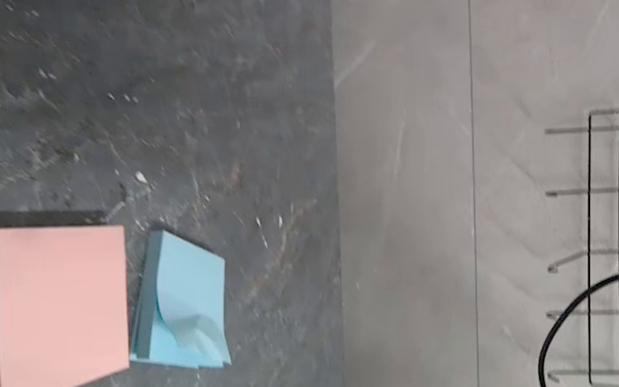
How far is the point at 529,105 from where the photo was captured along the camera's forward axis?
0.686m

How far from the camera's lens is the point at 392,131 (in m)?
0.762

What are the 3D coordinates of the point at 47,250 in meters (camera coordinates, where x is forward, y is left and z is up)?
(0.284, 0.121, -0.026)

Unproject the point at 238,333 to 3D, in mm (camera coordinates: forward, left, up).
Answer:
(470, 56, -111)

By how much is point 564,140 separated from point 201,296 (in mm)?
509

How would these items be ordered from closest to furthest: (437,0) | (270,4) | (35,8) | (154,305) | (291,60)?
(35,8)
(154,305)
(270,4)
(291,60)
(437,0)

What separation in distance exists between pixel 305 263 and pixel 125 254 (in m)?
0.285

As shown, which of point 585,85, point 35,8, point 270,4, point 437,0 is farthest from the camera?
point 437,0

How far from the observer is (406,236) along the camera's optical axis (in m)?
0.758

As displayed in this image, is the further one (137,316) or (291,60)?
(291,60)

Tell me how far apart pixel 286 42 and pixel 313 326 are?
296 millimetres

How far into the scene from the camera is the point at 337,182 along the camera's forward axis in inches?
28.52

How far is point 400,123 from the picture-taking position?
75.7cm

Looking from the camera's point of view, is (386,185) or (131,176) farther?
(386,185)

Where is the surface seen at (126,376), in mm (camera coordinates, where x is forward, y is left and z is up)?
(346, 106, -104)

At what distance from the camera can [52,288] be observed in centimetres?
28.4

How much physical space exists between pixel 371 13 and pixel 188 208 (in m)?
0.463

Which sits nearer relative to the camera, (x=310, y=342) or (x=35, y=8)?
(x=35, y=8)

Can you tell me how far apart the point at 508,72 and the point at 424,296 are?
0.311 meters

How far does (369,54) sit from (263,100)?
0.945ft

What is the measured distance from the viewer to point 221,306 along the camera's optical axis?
16.47 inches

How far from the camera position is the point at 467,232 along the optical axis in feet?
2.380

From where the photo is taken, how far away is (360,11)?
76.9 centimetres
